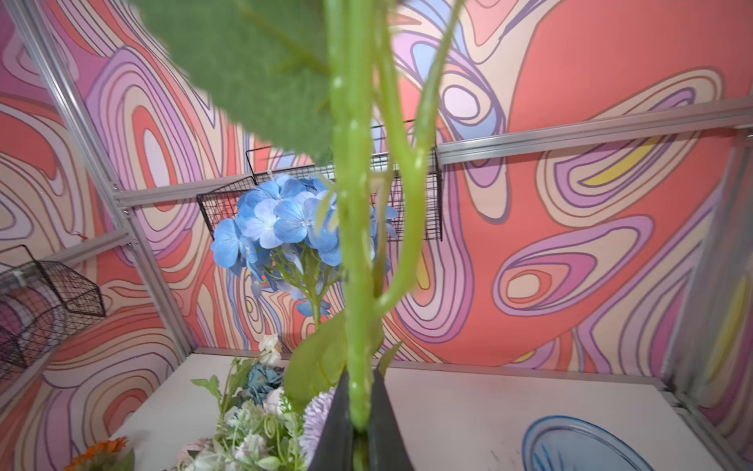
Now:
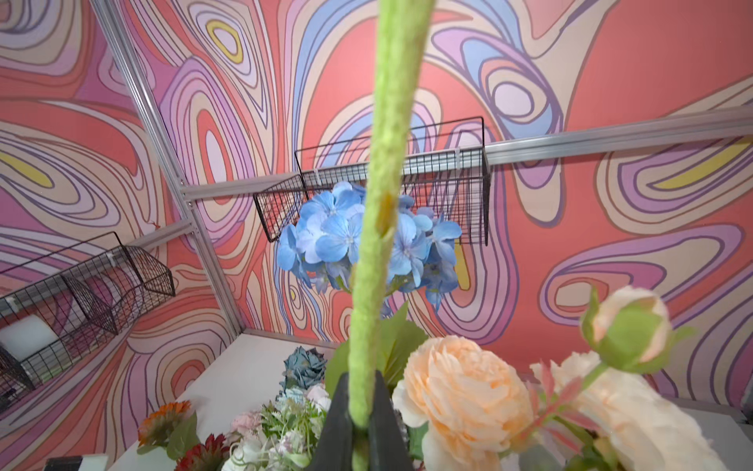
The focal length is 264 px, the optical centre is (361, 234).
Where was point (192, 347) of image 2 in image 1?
[131, 374]
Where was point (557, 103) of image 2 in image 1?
[500, 106]
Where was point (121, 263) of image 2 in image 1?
[34, 282]
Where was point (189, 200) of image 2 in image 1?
[124, 207]
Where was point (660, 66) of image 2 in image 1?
[582, 75]
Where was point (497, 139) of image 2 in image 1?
[448, 139]
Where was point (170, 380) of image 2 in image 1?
[103, 415]
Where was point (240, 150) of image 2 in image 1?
[185, 152]
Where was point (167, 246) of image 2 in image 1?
[97, 260]
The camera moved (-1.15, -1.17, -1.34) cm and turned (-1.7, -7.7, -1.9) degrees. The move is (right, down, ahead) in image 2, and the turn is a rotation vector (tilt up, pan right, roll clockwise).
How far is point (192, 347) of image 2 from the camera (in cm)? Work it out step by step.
In image 1: (131, 374)
Lens distortion: small, but non-square pixels can throw off triangulation
Estimated depth ≈ 79.7 cm
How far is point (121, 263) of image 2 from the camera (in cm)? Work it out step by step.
In image 1: (34, 282)
Lens distortion: small
Corrected for the turn = (34, 282) rotated by (1.7, 7.7, 1.9) degrees = (111, 259)
Disparity in x = 111 - 121 = -10 px
Pixels from centre = 111 - 361 = -250 px
Depth = (focal length · move right - pixels from centre · move ahead) / disparity = (264 · (-1.15) - (-250) · (-1.34)) / (-10) = (-303.6 - 335) / (-10) = -638.6 / (-10) = 63.9 cm
